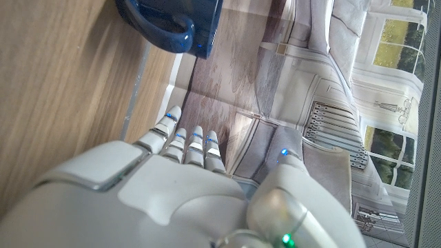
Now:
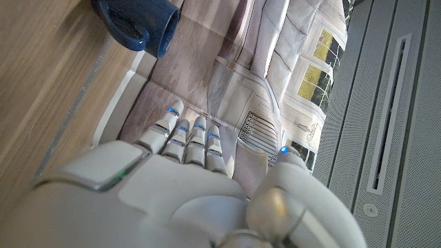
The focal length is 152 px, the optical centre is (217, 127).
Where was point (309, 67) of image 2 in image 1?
[387, 23]
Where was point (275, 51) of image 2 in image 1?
[333, 15]
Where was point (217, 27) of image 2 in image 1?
[257, 6]
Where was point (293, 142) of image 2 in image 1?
[377, 130]
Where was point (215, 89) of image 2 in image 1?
[264, 83]
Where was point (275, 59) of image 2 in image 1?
[335, 26]
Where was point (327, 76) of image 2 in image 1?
[420, 27]
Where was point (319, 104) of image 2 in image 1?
[412, 69]
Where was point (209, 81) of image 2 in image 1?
[255, 76]
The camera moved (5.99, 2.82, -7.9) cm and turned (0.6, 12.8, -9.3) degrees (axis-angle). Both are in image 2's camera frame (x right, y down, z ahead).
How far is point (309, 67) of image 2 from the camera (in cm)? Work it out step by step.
Same point in image 1: (387, 23)
Lens distortion: small, but non-square pixels can throw off triangulation
Depth by eye ≈ 73.7 cm
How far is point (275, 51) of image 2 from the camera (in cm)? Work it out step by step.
Same point in image 1: (333, 15)
Lens distortion: small, but non-square pixels can throw off triangulation
Depth by eye ≈ 66.5 cm
